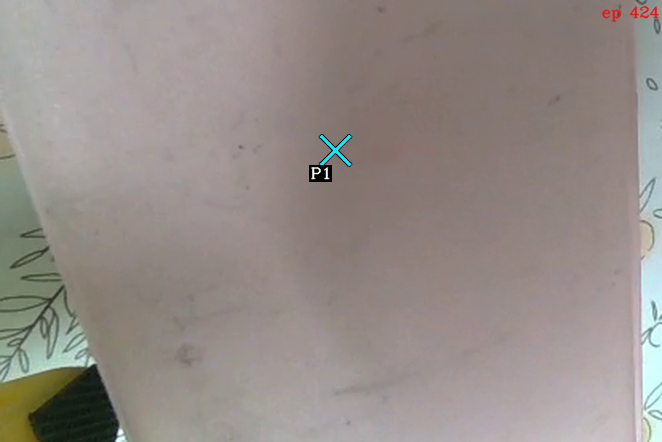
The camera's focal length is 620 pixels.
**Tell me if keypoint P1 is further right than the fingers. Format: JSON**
{"value": false}

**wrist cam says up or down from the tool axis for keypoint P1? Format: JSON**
{"value": "up"}

